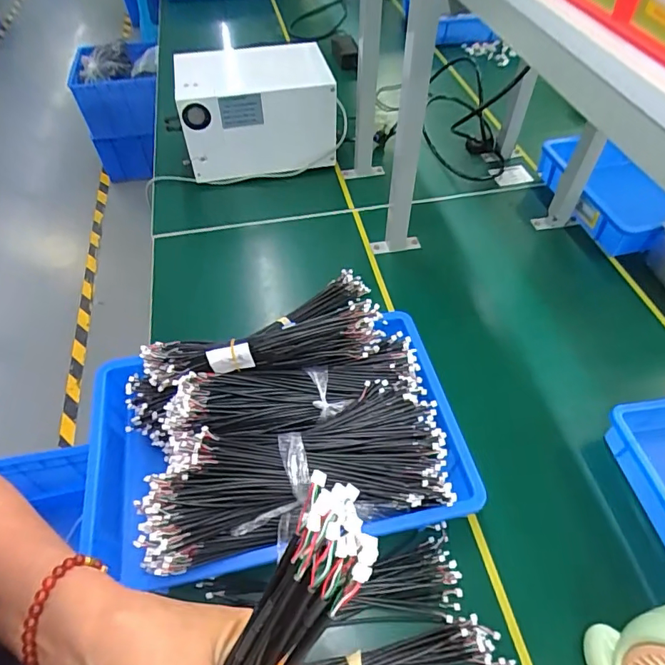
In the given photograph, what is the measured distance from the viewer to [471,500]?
0.525 metres

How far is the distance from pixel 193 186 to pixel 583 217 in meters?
0.766

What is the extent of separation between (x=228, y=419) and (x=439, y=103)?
2.667 feet

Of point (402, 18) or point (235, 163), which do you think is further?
point (402, 18)

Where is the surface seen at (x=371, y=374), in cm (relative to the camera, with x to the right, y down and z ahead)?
(4.8, 5.2, 58.8)

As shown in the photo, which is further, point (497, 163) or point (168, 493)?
point (497, 163)

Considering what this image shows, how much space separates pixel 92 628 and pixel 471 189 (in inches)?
36.68

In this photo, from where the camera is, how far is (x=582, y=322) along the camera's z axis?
82.6 cm

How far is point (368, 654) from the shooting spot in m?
0.489

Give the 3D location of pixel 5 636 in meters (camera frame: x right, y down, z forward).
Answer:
(-0.173, 0.160, 0.250)

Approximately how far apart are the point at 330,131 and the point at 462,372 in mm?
531

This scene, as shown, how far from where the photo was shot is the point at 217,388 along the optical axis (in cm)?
58.0

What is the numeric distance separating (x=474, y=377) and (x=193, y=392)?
479 mm

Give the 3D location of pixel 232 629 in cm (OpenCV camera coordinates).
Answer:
(-4.7, 14.0, 22.3)

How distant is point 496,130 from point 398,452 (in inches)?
31.33

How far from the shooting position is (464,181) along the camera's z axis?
935mm

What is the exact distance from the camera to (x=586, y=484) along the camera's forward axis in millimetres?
629

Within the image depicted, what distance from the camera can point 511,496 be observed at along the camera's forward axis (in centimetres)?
70.1

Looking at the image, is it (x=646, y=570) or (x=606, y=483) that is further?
(x=606, y=483)

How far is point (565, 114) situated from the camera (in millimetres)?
1056

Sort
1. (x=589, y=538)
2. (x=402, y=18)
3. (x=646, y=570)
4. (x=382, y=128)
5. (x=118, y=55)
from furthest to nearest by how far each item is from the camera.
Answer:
(x=118, y=55) > (x=402, y=18) > (x=382, y=128) > (x=589, y=538) > (x=646, y=570)

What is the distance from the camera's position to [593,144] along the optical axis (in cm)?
80.4

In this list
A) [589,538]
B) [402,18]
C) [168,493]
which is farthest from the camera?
[402,18]
